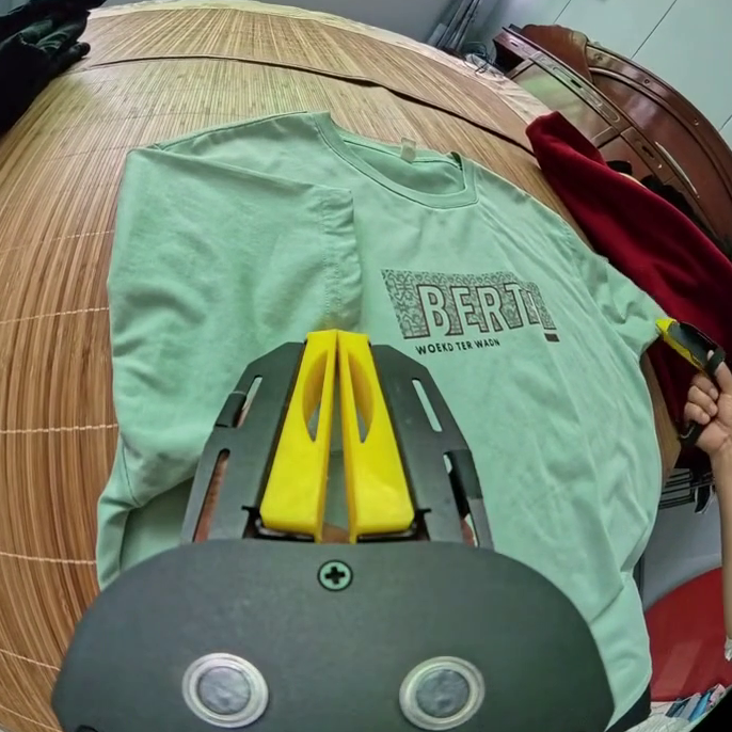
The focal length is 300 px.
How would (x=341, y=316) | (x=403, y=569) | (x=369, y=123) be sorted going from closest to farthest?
(x=403, y=569) → (x=341, y=316) → (x=369, y=123)

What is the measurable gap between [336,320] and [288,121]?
260mm

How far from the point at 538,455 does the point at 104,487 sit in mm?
326

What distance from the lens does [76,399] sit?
126 mm

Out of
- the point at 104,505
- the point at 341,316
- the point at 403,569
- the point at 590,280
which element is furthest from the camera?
the point at 590,280

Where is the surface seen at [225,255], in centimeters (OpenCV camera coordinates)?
(-9.9, -7.8, 18.8)

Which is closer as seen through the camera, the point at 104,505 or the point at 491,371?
the point at 104,505

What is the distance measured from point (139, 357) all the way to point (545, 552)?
342mm

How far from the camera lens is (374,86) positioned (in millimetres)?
430

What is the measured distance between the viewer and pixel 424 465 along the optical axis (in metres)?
0.076

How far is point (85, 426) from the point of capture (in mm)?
125

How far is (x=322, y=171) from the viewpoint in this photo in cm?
26.6

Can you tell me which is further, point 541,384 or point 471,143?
point 471,143

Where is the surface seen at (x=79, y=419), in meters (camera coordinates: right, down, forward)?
(-0.166, 0.036, 0.124)

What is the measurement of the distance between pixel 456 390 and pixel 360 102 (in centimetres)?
47.5

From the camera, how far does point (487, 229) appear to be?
1.114 ft

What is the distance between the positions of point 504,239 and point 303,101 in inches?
13.52

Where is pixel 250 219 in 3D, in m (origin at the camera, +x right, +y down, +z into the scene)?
(-0.091, -0.116, 0.210)

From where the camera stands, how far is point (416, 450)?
79 millimetres

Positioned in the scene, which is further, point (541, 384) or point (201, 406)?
point (541, 384)

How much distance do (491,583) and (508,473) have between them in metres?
0.206

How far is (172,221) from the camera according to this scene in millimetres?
175

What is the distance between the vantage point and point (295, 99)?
31.5 cm
